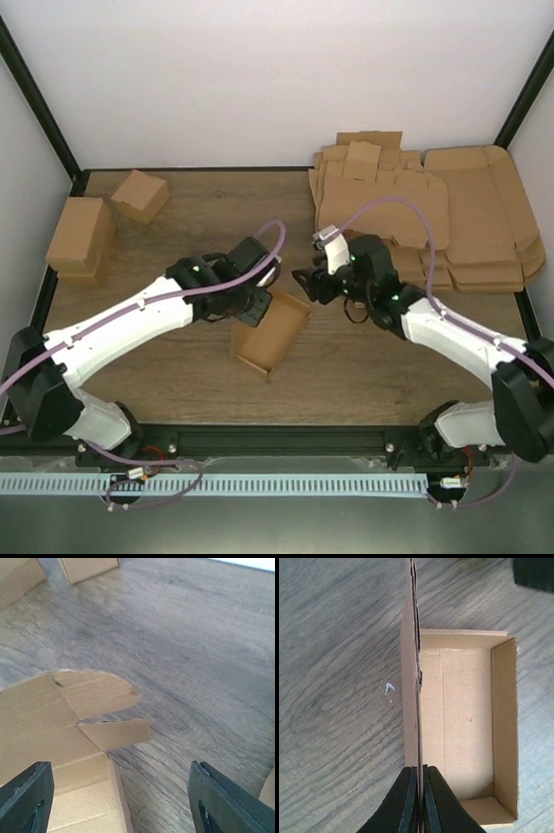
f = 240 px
whats the distance gripper tips -> the lid near (x=0, y=733) 3.1 inches, roughly.
